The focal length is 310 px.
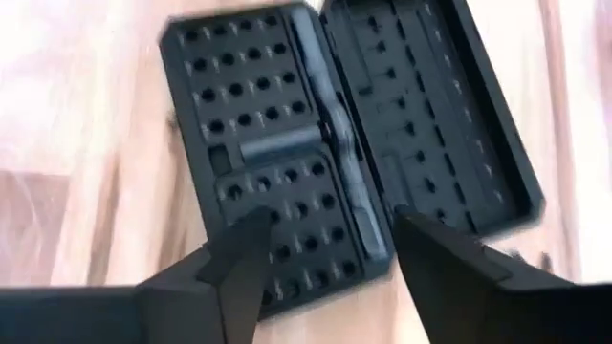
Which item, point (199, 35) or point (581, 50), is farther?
point (581, 50)

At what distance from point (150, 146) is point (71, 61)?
0.066 meters

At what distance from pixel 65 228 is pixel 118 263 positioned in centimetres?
3.2

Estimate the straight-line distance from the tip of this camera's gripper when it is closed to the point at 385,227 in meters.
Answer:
0.057

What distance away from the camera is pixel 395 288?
0.573 feet

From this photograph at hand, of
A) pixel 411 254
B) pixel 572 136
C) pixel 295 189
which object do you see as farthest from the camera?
pixel 572 136

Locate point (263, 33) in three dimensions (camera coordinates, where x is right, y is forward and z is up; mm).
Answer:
(-23, 166, 75)

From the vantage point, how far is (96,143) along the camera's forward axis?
0.545 ft

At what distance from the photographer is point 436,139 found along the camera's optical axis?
0.176 metres

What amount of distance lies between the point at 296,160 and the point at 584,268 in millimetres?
193

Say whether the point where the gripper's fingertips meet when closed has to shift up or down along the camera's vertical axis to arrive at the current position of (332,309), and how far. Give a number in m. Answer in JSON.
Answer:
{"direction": "down", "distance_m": 0.055}

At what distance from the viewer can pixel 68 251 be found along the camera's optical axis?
155mm

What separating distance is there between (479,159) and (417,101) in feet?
0.159

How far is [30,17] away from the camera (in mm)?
173

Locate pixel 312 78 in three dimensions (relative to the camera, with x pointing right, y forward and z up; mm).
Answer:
(3, 165, 50)

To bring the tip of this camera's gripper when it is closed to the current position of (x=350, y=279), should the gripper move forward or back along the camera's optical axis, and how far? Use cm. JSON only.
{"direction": "forward", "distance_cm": 4.0}

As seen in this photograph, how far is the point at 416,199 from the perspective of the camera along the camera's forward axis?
16.8 cm

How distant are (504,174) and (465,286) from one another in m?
0.139

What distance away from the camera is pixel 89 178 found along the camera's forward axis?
162 millimetres

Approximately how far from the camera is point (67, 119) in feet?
0.545

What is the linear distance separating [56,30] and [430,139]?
0.220 m

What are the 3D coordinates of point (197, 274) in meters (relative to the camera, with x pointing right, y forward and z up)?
(-0.021, 0.061, -0.020)

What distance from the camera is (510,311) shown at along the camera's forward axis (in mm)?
55

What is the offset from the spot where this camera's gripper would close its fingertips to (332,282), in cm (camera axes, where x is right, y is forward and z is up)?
(0.2, 3.9, -3.3)

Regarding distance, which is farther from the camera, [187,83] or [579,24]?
[579,24]

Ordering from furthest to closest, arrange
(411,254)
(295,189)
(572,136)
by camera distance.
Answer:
(572,136) → (295,189) → (411,254)

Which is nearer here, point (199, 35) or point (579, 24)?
point (199, 35)
